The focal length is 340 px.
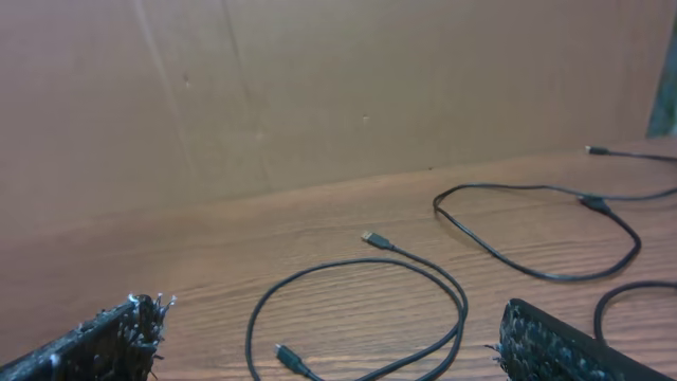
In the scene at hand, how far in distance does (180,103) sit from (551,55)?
2.028ft

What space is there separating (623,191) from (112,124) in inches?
32.03

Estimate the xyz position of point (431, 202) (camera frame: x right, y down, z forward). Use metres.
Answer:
(0.142, 0.021, 0.511)

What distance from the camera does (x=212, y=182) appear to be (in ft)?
2.15

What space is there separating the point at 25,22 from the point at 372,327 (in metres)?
0.71

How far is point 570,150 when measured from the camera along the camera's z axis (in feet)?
1.92

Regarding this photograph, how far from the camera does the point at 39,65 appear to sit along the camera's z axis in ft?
1.91

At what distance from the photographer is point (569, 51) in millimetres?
532

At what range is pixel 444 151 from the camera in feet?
2.00

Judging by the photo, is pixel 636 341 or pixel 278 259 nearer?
pixel 636 341

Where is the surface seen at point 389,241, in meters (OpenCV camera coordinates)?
(0.069, 0.068, 0.440)

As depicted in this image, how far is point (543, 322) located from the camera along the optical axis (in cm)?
7.8

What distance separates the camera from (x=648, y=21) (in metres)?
0.51

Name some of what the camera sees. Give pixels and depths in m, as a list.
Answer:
- brown cardboard wall (318, 96): 0.583 m

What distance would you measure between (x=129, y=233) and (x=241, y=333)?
37.8 centimetres

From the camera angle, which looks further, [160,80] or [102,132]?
[102,132]

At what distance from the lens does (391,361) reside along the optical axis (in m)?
0.29

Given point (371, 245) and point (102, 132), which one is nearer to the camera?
point (371, 245)
